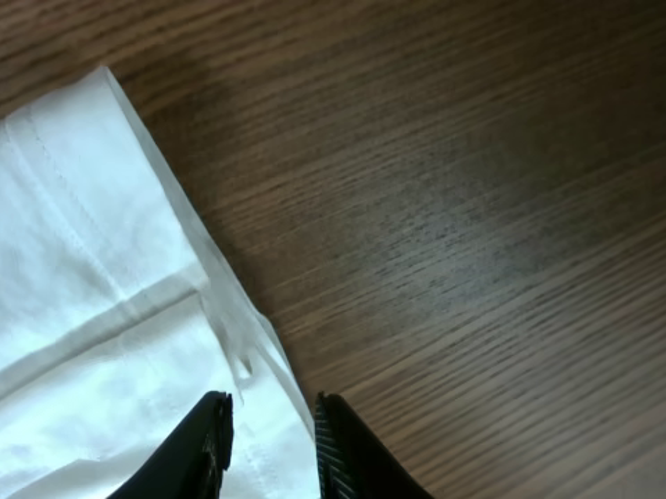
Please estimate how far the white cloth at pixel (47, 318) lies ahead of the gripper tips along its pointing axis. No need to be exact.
Around 4 centimetres
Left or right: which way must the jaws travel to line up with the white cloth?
Left
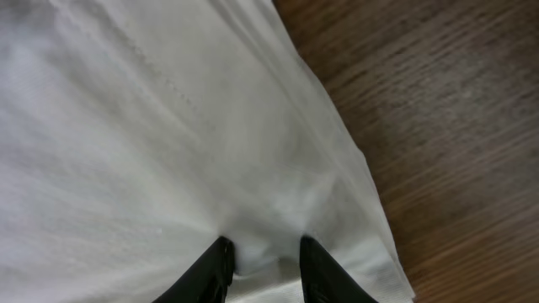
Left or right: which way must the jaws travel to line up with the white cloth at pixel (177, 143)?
Left
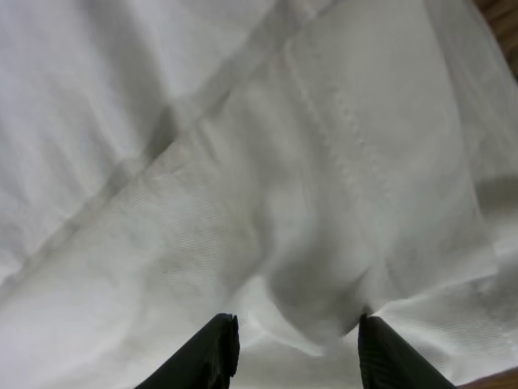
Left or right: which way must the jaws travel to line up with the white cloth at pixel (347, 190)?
Right
